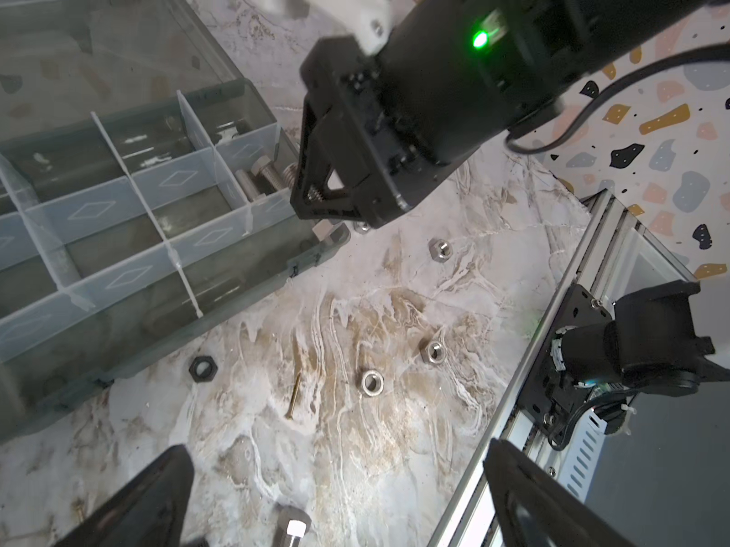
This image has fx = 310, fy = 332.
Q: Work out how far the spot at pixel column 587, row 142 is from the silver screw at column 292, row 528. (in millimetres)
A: 651 mm
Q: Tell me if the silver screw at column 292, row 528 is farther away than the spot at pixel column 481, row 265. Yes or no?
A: no
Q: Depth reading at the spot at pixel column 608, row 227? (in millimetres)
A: 534 mm
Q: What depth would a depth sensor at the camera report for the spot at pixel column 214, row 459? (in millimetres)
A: 245 mm
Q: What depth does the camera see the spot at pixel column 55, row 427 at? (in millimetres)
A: 215 mm
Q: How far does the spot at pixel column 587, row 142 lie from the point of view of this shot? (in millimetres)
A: 546 mm
